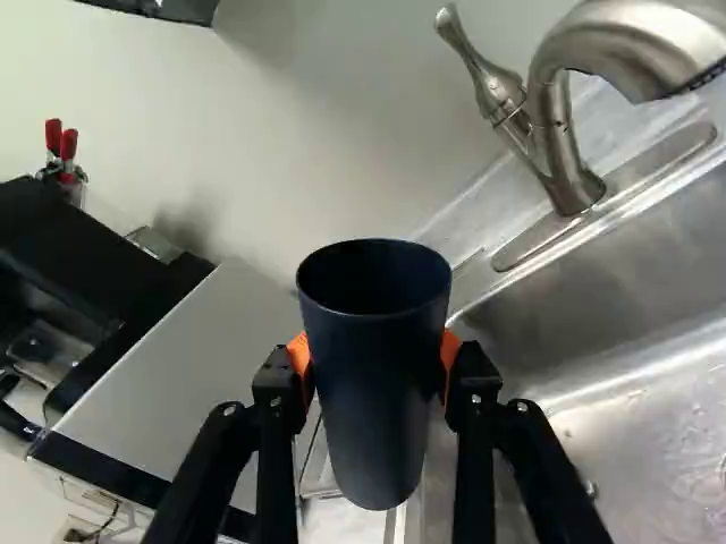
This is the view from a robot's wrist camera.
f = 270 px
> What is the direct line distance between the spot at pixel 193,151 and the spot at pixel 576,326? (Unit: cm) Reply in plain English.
Taking depth into account, the spot at pixel 193,151 and the spot at pixel 576,326 are 68.5 cm apart.
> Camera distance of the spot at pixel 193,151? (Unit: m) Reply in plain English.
The spot at pixel 193,151 is at a depth of 0.490 m.
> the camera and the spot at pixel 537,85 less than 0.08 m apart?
No
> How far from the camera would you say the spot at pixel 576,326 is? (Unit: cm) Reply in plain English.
In this image, the depth of the spot at pixel 576,326 is roughly 36.9 cm.
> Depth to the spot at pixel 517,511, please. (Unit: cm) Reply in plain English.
The spot at pixel 517,511 is at a depth of 30.6 cm.
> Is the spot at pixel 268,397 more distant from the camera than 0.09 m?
Yes
